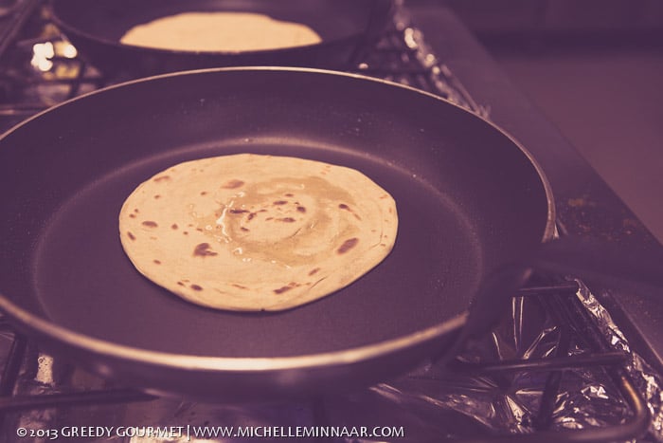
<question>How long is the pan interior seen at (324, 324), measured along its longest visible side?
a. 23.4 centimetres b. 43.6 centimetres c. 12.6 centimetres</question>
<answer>a. 23.4 centimetres</answer>
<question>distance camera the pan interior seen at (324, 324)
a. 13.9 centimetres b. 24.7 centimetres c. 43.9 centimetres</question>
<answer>c. 43.9 centimetres</answer>
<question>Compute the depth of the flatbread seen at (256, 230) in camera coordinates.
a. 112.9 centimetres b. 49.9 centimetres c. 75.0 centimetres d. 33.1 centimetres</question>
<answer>b. 49.9 centimetres</answer>
